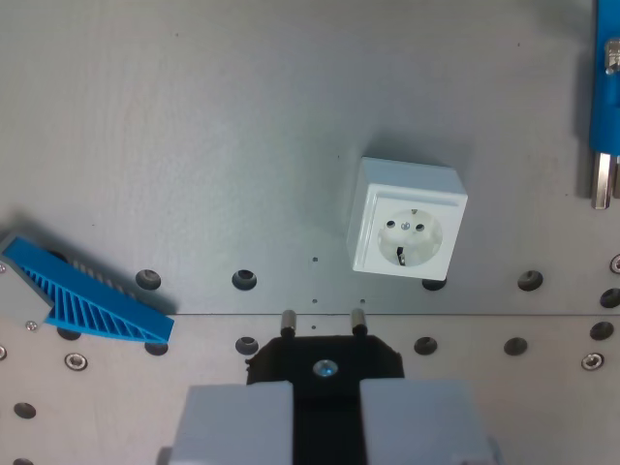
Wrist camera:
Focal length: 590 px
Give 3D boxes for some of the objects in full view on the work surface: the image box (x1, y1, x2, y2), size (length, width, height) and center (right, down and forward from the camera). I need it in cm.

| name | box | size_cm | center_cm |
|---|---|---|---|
| white power socket | [347, 158, 467, 280] | [6.5, 6.3, 5.0] | [5.9, -1.1, 38.4] |

